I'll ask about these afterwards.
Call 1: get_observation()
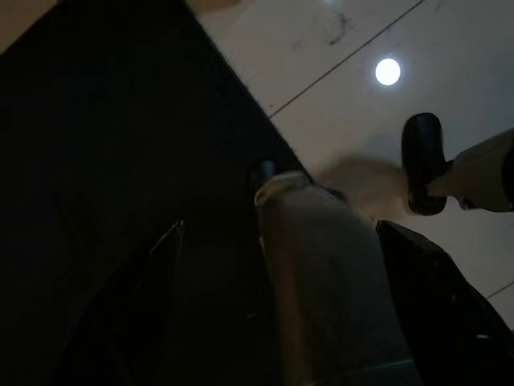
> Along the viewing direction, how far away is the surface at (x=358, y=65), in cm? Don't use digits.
fifty-eight centimetres
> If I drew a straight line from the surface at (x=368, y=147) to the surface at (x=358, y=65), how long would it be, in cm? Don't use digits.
fifteen centimetres
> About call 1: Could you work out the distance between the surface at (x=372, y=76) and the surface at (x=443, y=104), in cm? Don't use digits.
fourteen centimetres
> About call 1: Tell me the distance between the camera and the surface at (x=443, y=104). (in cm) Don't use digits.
fifty-nine centimetres
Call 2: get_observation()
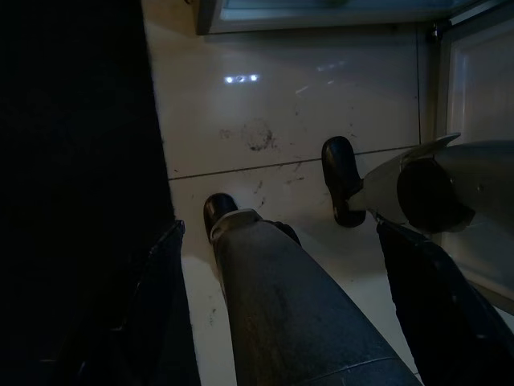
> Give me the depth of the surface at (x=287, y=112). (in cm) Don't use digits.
sixty-five centimetres
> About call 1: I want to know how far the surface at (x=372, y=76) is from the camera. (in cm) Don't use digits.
fifty-nine centimetres
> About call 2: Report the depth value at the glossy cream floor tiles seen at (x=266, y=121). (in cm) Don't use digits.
sixty-four centimetres
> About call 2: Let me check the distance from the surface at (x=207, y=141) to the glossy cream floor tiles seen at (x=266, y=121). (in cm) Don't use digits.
twelve centimetres
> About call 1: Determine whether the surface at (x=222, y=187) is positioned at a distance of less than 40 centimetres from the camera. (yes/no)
no
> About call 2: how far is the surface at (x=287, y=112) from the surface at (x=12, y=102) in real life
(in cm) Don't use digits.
forty-eight centimetres
